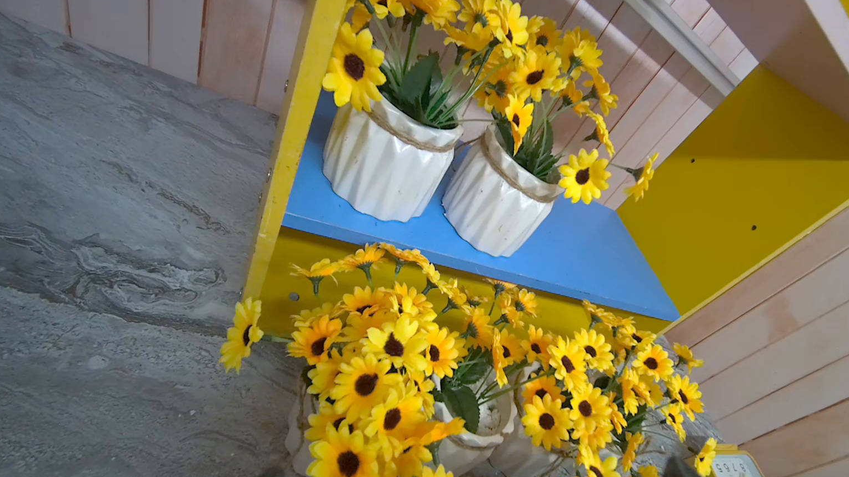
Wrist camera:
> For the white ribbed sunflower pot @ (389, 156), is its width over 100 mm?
No.
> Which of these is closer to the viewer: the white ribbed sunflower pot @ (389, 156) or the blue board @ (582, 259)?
white ribbed sunflower pot
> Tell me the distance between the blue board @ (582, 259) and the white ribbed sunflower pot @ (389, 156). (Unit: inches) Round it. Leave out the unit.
10
